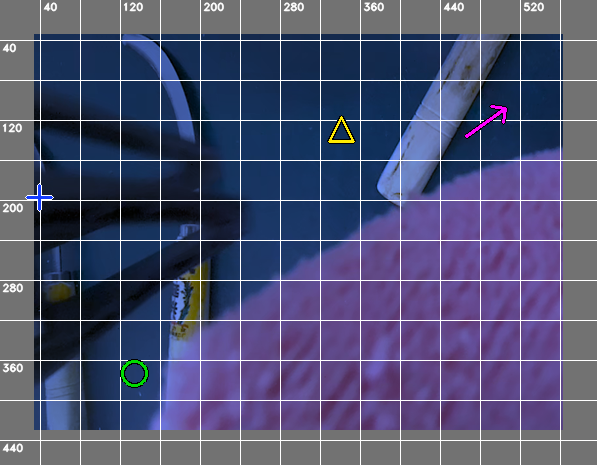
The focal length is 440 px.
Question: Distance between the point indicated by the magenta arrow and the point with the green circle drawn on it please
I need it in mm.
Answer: 351 mm

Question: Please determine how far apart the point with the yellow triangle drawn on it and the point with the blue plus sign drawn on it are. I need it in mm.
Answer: 182 mm

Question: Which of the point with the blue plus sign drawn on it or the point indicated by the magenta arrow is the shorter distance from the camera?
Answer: the point with the blue plus sign drawn on it

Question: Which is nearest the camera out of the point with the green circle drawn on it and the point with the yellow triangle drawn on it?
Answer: the point with the yellow triangle drawn on it

